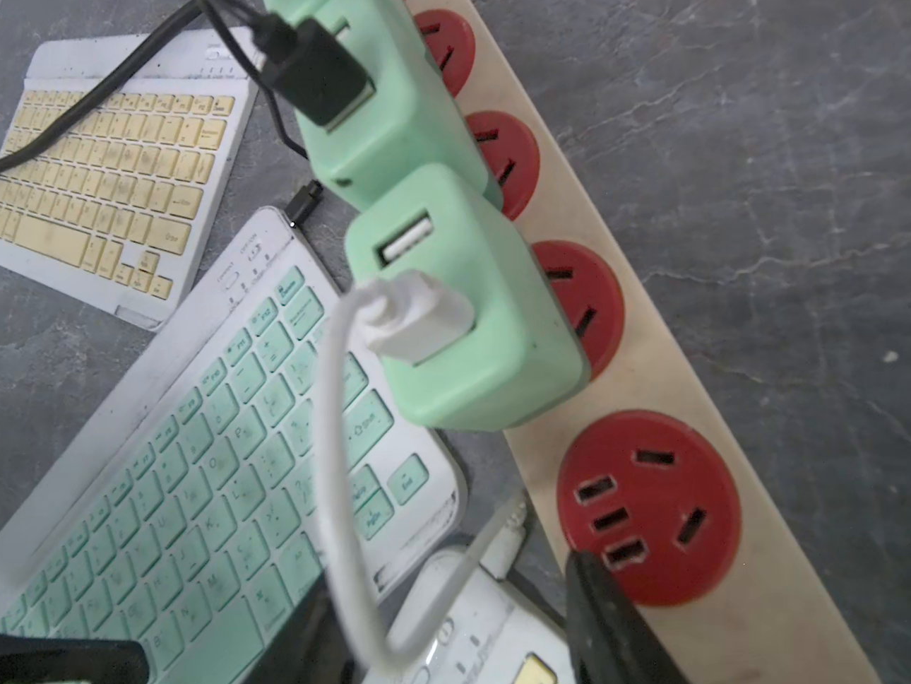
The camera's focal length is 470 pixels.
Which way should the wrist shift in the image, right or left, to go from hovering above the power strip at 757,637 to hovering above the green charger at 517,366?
Left.
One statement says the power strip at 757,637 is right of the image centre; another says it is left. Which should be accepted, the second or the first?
The first.
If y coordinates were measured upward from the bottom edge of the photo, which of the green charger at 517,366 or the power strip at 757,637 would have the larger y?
The green charger.
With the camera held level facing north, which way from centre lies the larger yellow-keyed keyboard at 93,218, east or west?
West.
